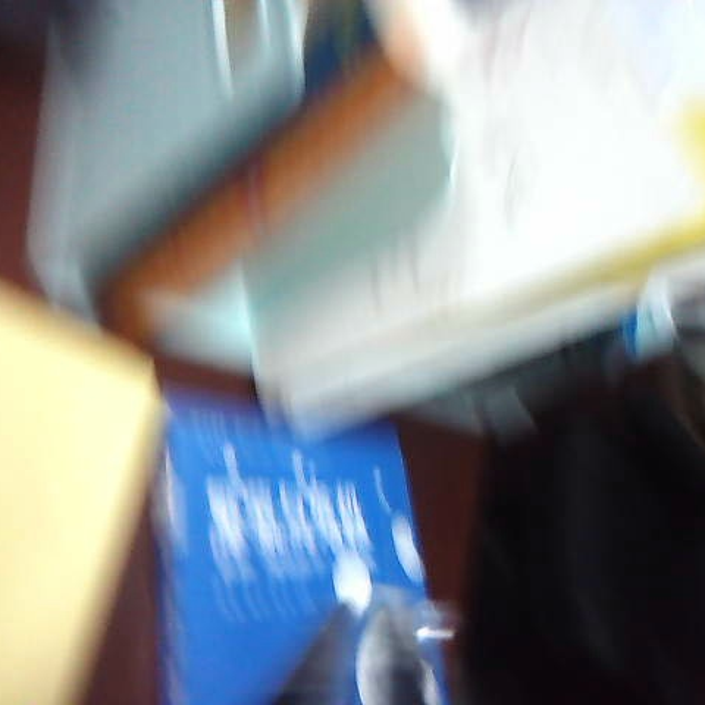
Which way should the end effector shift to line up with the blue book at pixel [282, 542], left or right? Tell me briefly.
Going by the photo, left.
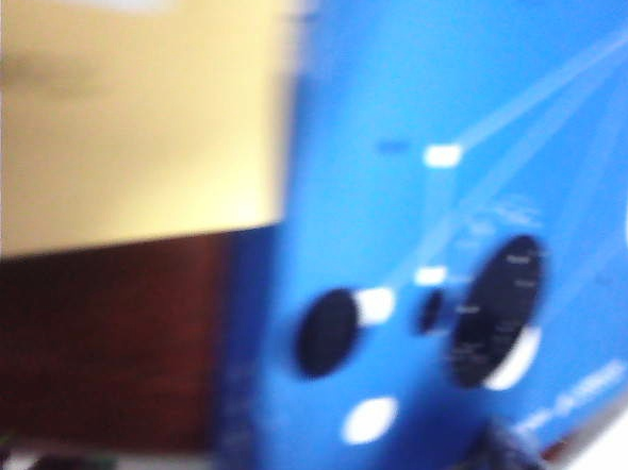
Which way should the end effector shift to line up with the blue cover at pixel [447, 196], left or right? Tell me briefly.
Going by the photo, right.
